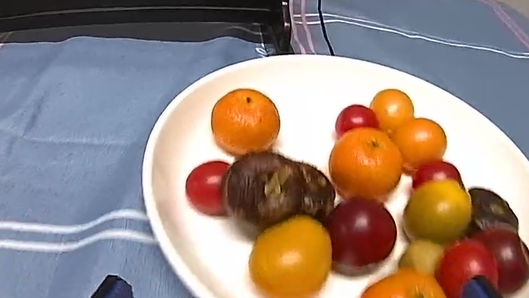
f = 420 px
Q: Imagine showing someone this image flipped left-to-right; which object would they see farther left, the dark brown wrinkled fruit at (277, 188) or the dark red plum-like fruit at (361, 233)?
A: the dark red plum-like fruit
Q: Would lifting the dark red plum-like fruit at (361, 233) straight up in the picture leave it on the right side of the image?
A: yes
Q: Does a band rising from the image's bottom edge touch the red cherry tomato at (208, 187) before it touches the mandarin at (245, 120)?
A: yes
